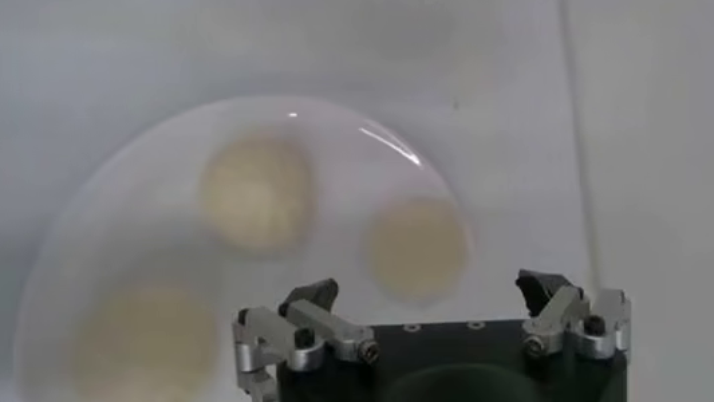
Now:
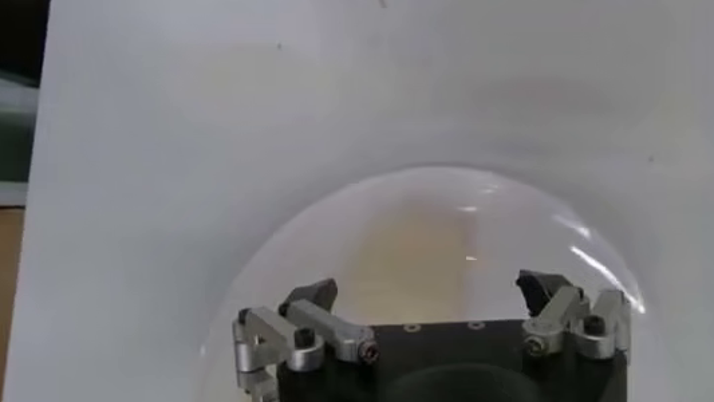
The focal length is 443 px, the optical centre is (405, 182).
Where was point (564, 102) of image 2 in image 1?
[389, 56]
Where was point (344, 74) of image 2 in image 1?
[190, 19]
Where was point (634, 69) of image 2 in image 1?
[442, 33]
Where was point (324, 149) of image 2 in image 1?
[172, 86]
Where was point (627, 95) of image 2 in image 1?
[438, 53]
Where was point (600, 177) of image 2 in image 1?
[422, 116]
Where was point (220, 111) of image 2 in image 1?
[53, 45]
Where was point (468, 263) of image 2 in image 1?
[314, 184]
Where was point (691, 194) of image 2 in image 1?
[491, 131]
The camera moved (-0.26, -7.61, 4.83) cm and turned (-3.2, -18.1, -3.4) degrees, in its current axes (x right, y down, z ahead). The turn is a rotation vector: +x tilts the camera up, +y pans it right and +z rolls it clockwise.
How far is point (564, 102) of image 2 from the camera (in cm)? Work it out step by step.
Same point in image 1: (389, 56)
Lens distortion: small
With the camera's turn undone = (389, 56) rotated by (3.2, 18.1, 3.4) degrees = (542, 26)
Disparity in y = 26 - 102 = -76 px
Pixels from centre = 26 - 182 = -156 px
Depth = (focal length * move down - pixels from centre * move ahead) / disparity = (443 * (-7.61) - (-156) * 4.83) / (-76) = (-3371.23 - (-753.48)) / (-76) = -2617.75 / (-76) = 34.4 cm
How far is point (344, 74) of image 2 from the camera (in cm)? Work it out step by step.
Same point in image 1: (190, 19)
Lens distortion: small
With the camera's turn undone = (190, 19) rotated by (3.2, 18.1, 3.4) degrees = (351, -1)
Disparity in y = -1 - 74 = -75 px
Pixels from centre = -1 - 182 = -183 px
Depth = (focal length * move down - pixels from centre * move ahead) / disparity = (443 * (-7.61) - (-183) * 4.83) / (-75) = (-3371.23 - (-883.89)) / (-75) = -2487.34 / (-75) = 33.2 cm
